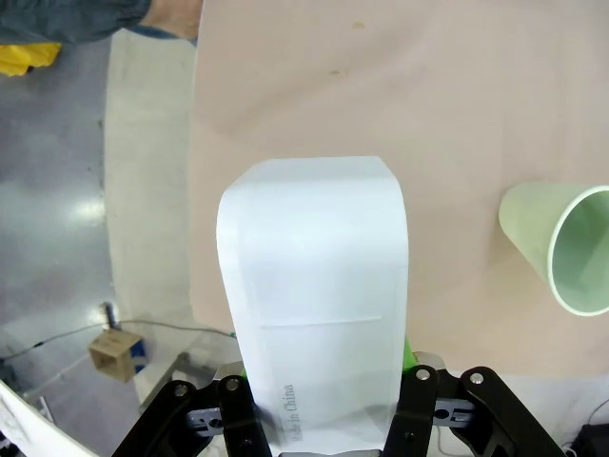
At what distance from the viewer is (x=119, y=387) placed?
72.37 inches

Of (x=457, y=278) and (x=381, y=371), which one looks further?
(x=457, y=278)

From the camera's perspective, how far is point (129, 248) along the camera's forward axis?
1603 mm

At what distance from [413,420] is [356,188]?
67 millimetres

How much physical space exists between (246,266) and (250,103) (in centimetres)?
32.0

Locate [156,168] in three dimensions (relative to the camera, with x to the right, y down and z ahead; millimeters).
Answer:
(-666, -295, 1436)

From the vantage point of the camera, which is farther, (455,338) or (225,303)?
(225,303)

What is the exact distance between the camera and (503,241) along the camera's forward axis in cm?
32.4

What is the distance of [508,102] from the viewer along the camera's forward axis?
29.2 cm

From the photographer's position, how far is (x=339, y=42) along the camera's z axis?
32.2cm

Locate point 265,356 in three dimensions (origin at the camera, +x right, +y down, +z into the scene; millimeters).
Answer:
(-11, 35, 94)

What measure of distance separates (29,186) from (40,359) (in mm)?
1460

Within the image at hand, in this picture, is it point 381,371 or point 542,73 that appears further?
point 542,73

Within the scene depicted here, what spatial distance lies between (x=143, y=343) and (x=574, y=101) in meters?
2.057

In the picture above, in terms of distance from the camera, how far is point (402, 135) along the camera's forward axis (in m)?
0.329

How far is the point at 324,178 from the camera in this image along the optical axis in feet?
0.299

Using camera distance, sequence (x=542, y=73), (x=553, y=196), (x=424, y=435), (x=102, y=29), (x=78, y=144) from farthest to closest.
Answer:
(x=78, y=144) → (x=102, y=29) → (x=542, y=73) → (x=553, y=196) → (x=424, y=435)

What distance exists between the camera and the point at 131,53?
4.253 ft

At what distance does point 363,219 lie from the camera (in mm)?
83

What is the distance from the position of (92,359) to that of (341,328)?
2197 mm

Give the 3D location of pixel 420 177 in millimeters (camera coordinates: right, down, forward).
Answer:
(117, -57, 334)

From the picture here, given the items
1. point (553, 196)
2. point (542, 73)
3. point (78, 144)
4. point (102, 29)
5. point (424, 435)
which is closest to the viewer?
point (424, 435)

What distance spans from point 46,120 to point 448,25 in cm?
209.0
